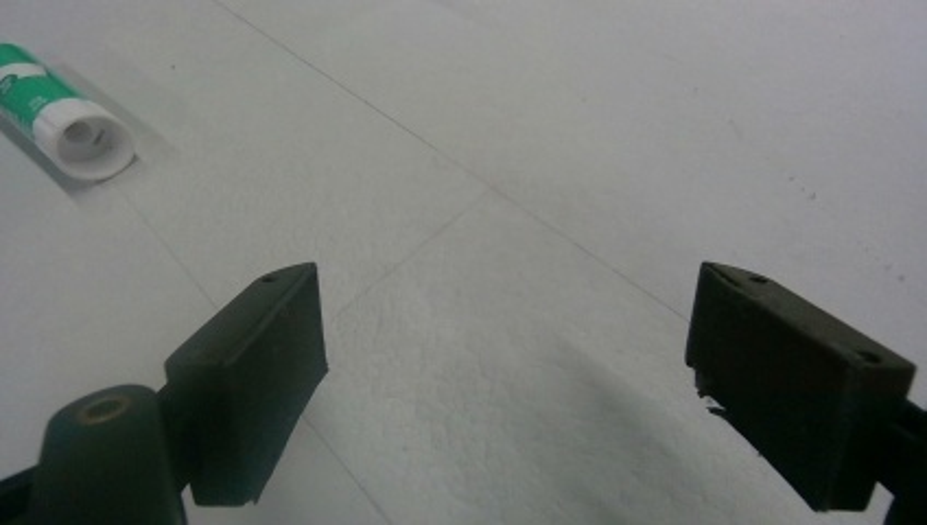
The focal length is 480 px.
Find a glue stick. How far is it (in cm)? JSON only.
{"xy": [60, 103], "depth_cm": 16.1}
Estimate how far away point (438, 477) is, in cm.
11.7
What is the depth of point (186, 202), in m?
0.169
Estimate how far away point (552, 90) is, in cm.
19.9
